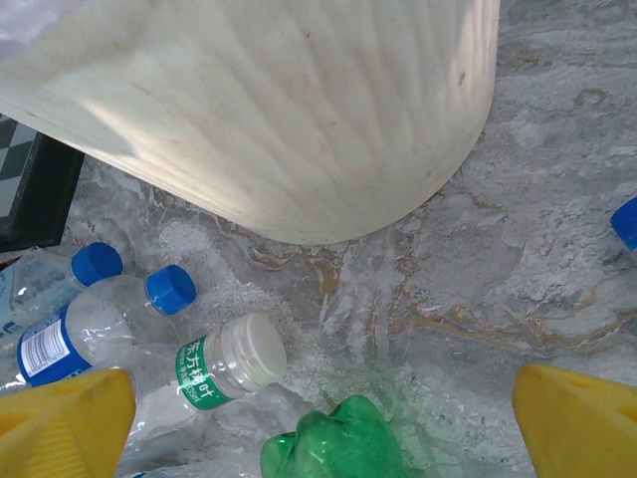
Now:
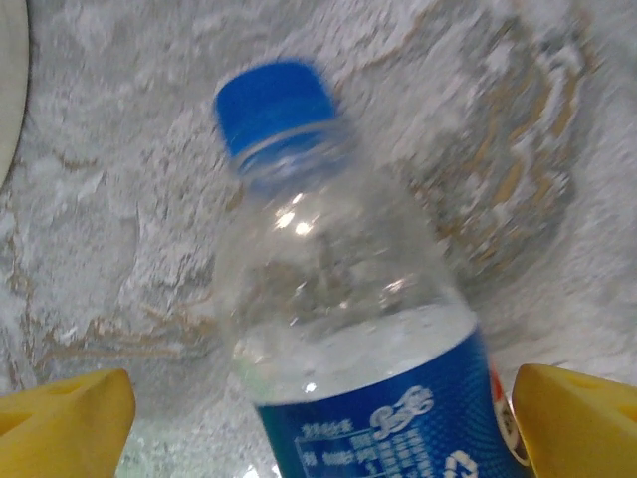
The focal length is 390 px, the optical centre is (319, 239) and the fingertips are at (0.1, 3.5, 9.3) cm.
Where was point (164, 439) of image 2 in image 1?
[484, 413]
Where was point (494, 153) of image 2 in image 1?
out of view
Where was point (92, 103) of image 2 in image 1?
[512, 173]
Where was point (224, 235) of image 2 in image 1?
[595, 279]
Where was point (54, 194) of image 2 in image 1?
[459, 218]
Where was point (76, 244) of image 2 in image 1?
[463, 252]
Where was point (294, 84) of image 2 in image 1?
out of view
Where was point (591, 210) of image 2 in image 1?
out of view
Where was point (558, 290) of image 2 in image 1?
out of view
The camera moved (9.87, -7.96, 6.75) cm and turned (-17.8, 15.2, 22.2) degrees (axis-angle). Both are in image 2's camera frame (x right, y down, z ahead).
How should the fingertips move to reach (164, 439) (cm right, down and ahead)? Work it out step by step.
In image 1: (484, 413)
Lens distortion: small
Corrected for the turn = (484, 413) rotated by (17.8, -15.2, -22.2) degrees = (391, 231)
Disparity in x = 391 − 164 = 227 px
Pixels from centre = 391 − 319 = 72 px
Depth = (focal length × move right − pixels from centre × move ahead) ÷ disparity = (390 × 9.87 − 72 × 6.75) ÷ 227 = (3849.3 − 486) ÷ 227 = 3363.3 ÷ 227 = 14.8 cm
Right of the camera ≈ -6.0 cm
Down from the camera ≈ 7.7 cm
Offset = (right, down, depth) − fingertips = (-6.0, 7.7, 14.8) − (0.1, 3.5, 9.3) = (-6.1, 4.2, 5.5) cm
Would closing now pinch that exact spot? no
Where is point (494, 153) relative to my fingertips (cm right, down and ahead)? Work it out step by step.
In image 1: out of view, so can't triangulate
Depth ≈ 11.2 cm
Right of the camera = (x − centre x) × depth ÷ focal length = (494 − 319) × 11.2 ÷ 390 = 5.0 cm
Down from the camera = (y − centre y) × depth ÷ focal length = (153 − 239) × 11.2 ÷ 390 = -2.5 cm
Offset = (right, down, depth) − fingertips = (5.0, -2.5, 11.2) − (0.1, 3.5, 9.3) = (4.9, -6.0, 1.9) cm
Would closing now pinch that exact spot? no
